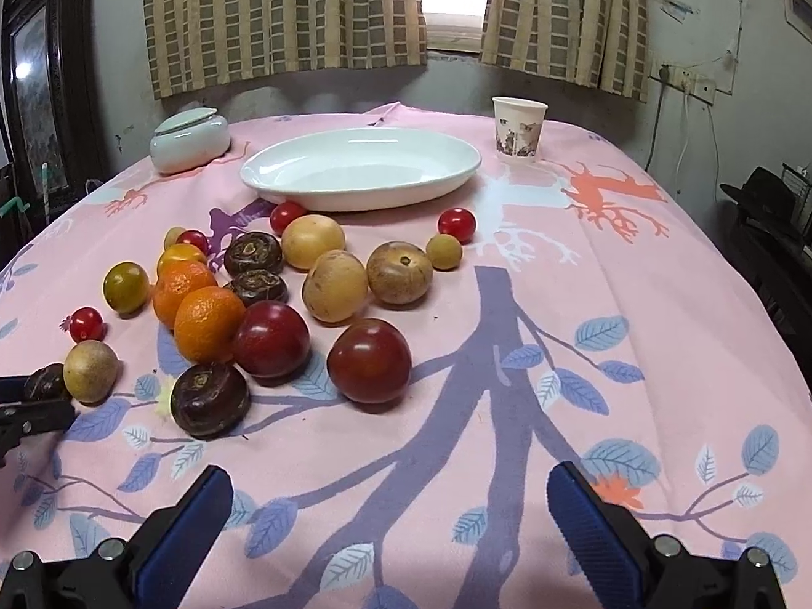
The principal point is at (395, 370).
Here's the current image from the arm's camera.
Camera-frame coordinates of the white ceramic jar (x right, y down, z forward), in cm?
(-29.4, -33.6, 44.4)
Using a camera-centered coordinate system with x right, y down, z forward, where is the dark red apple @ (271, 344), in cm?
(-5.7, -0.7, 17.5)
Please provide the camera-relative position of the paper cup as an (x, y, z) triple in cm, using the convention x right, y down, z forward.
(15.5, -29.6, 37.6)
